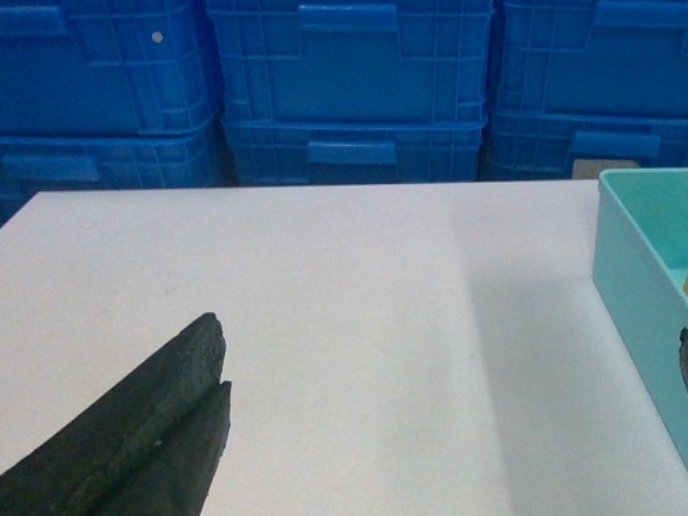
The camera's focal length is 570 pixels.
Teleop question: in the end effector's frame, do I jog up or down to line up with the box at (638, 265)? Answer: down
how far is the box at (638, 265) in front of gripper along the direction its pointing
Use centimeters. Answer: 23.2 cm
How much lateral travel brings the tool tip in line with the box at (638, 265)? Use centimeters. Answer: right by 14.6 cm
